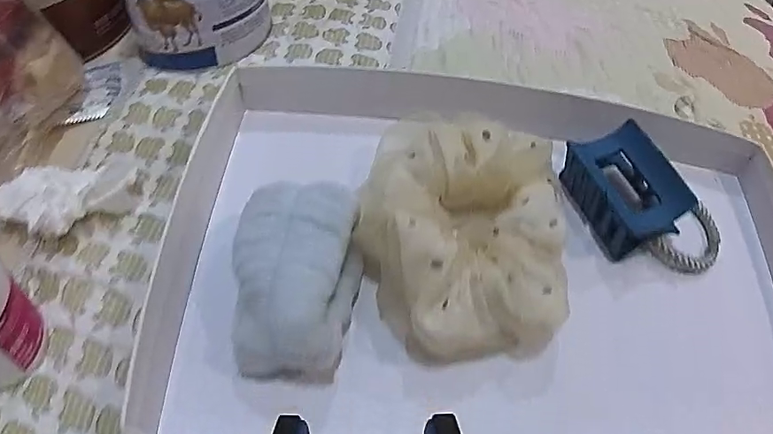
If the gripper were lined up over the pale blue scrunchie at <297, 267> but meant to reach the pale fluffy scrunchie at <459, 235>, which way should it shift in the image, left or right?
=> right
Measured horizontally, which side edge of the photo is a shorter distance from the shallow white tray at <715, 378>: left or right?
=> right
If the arm picks up the pale fluffy scrunchie at <459, 235> and sets it down on the pale blue scrunchie at <297, 267>, is its sideways motion in the image leftward?
=> yes
